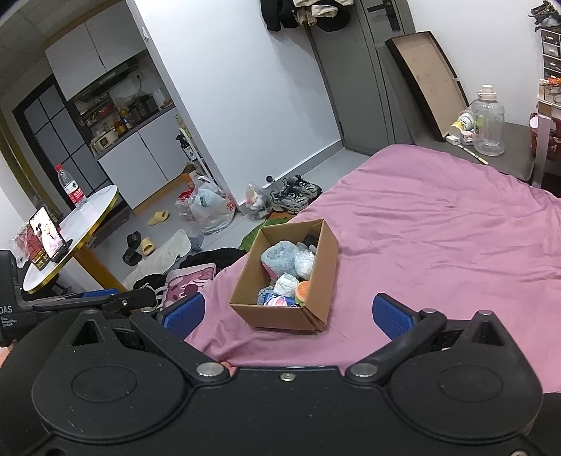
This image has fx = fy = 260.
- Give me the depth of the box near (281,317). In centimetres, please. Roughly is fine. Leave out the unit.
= 43
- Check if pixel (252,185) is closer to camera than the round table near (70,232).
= no
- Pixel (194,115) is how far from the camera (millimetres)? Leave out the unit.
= 1260
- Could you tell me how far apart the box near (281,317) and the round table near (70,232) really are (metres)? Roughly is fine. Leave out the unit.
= 0.82
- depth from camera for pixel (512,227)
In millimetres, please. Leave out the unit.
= 408
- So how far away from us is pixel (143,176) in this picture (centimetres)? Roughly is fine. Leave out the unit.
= 227
